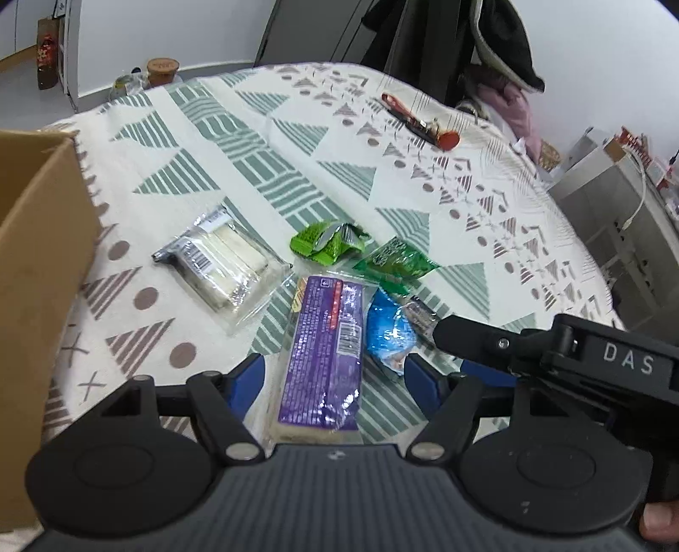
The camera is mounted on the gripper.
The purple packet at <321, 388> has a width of 0.041 m.
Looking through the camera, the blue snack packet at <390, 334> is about 0.201 m away.
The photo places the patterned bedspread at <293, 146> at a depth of 0.321 m.
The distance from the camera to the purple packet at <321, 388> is 0.164 m.
